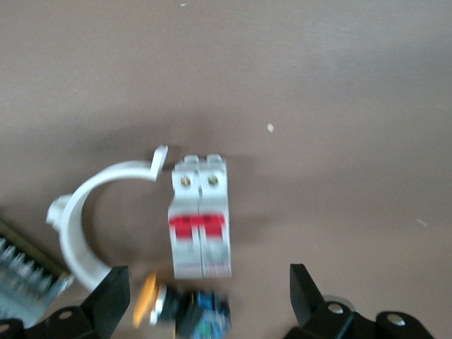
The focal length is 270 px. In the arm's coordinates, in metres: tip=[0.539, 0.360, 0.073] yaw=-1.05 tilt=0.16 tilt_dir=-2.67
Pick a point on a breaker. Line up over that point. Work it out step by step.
Breaker: at (198, 211)
Spot straight below the gripper: (210, 264)
Offset right in the picture: about -0.006 m
Offset up in the picture: about 0.037 m
Picture right, in the arm's axes = (cos(yaw), sin(yaw)) = (cos(-1.05), sin(-1.05)) = (0.498, -0.867)
Picture up, in the arm's axes = (-sin(yaw), cos(yaw)) = (0.867, 0.498)
Move = offset right * picture right + offset up * picture up = -0.006 * (0.498, -0.867) + 0.037 * (0.867, 0.498) = (0.029, 0.024) m
Goal = tip + move = (0.539, 0.360) + (0.029, 0.024) = (0.568, 0.384) m
Distance to move = sqrt(0.029^2 + 0.024^2) = 0.038 m
Lined up before moving (within 0.02 m)? 0.038 >= 0.02, so no
